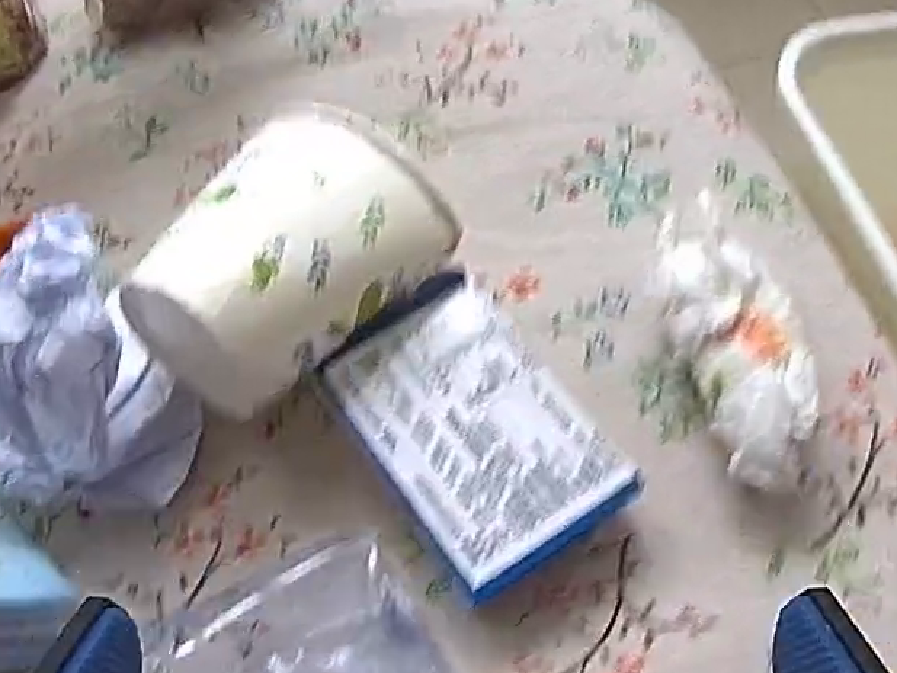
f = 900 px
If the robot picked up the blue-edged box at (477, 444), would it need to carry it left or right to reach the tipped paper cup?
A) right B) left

B)

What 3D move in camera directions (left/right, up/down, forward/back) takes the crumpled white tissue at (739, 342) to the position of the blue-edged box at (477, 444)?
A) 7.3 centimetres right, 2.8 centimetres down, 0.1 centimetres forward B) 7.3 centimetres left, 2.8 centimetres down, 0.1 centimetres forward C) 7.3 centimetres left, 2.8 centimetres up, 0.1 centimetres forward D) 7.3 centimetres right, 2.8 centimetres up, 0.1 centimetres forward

B)

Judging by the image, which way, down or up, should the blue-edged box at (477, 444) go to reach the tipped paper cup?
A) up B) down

A)

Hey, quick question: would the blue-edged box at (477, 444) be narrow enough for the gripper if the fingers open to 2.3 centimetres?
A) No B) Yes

A)

